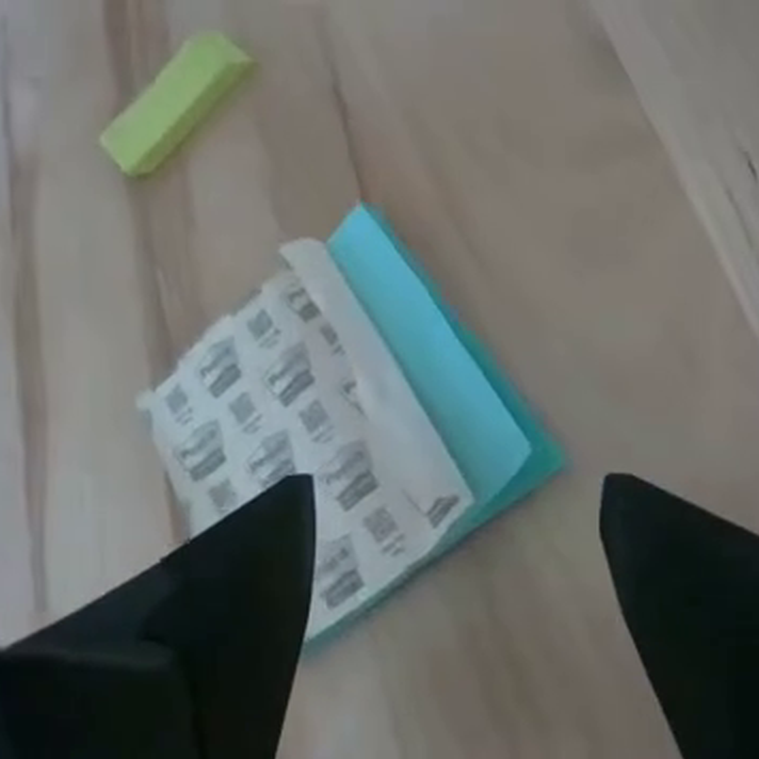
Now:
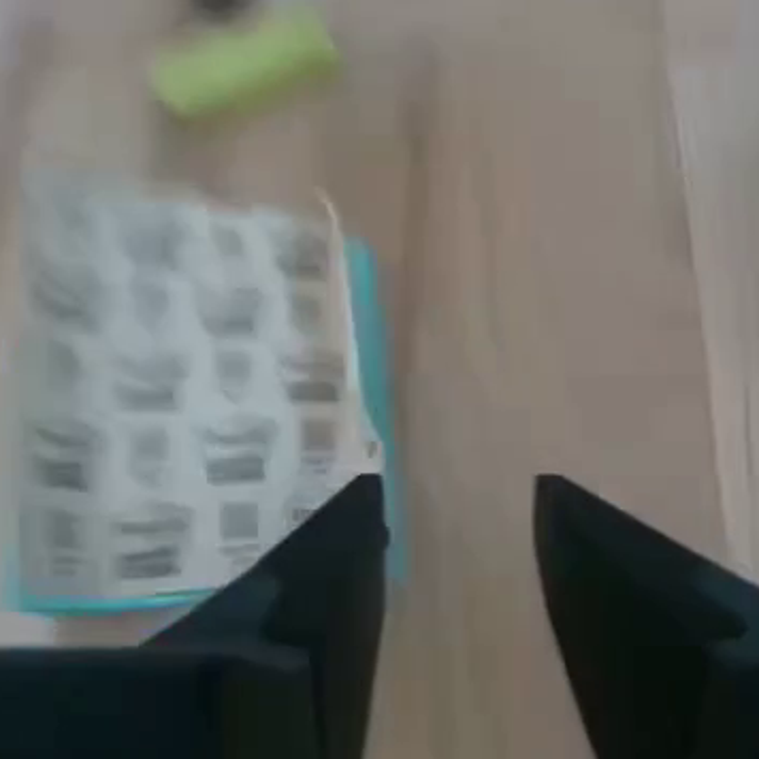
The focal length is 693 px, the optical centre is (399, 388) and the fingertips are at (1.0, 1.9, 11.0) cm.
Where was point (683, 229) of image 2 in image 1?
[610, 54]
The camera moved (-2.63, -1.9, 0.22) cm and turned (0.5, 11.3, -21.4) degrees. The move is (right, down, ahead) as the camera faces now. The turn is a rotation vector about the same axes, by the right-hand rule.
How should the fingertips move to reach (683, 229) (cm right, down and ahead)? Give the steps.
In image 1: (610, 54)
Lens distortion: small
With the camera's turn undone = (610, 54) rotated by (-0.5, -11.3, 21.4) degrees = (568, 149)
Disparity in x = 568 - 683 = -115 px
Pixels from centre = 568 - 399 = 169 px
Depth = (focal length × move right - pixels from centre × move ahead) / disparity = (693 × (-2.63) - 169 × 0.22) / (-115) = (-1822.59 - 37.18) / (-115) = -1859.77 / (-115) = 16.2 cm
Right of the camera = (x - centre x) × depth / focal length = (683 - 399) × 16.2 / 693 = 6.6 cm
Down from the camera = (y - centre y) × depth / focal length = (229 - 388) × 16.2 / 693 = -3.7 cm
From the fingertips = (right, down, depth) - fingertips = (6.6, -3.7, 16.2) - (1.0, 1.9, 11.0) = (5.6, -5.6, 5.2) cm
Between the fingers? no
